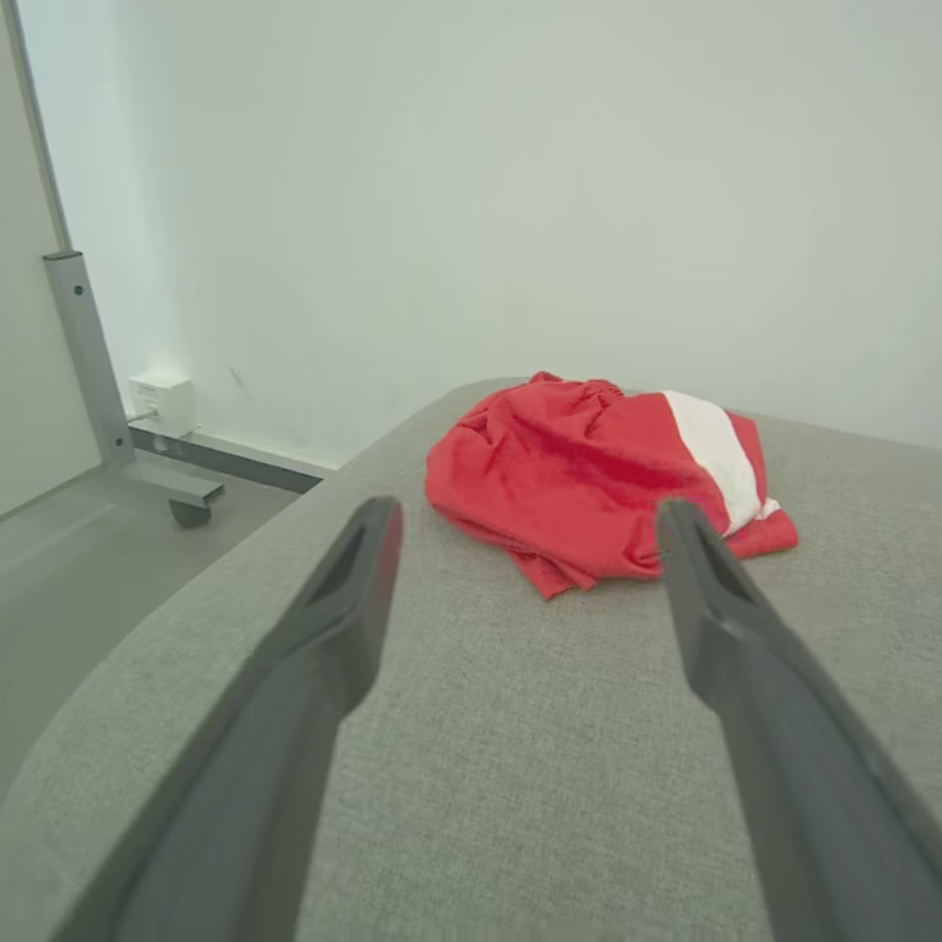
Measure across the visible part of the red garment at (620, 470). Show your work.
Real size ≈ 19.6 cm
Endpoints: (438, 510), (758, 440)
Size in pixels = √((758 − 438)² + (510 − 440)²) = 328 px
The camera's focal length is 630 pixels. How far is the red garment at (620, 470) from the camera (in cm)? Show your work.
Distance from the camera = focal length × real size / size in pixels = 630 × 19.6 / 328 = 37.6 cm
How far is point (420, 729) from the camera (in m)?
0.251
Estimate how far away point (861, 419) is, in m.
0.659
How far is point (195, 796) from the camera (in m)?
0.060
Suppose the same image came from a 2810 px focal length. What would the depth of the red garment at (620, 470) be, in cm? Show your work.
Distance from the camera = focal length × real size / size in pixels = 2810 × 19.6 / 328 = 167.9 cm
